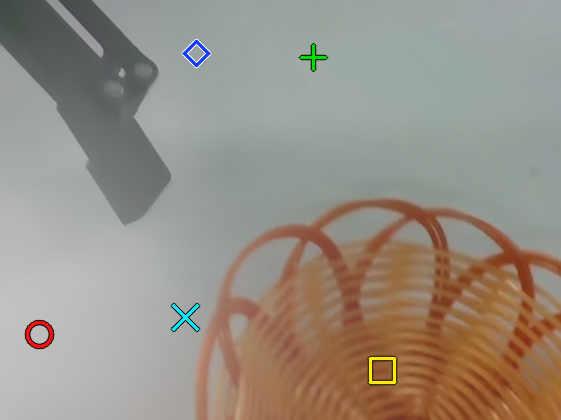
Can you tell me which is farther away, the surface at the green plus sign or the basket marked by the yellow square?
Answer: the surface at the green plus sign
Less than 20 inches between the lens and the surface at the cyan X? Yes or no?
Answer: yes
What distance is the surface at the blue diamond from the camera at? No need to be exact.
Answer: 14 inches
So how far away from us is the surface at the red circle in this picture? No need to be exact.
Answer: 11 inches
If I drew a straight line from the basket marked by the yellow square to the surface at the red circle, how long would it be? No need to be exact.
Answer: 4 inches
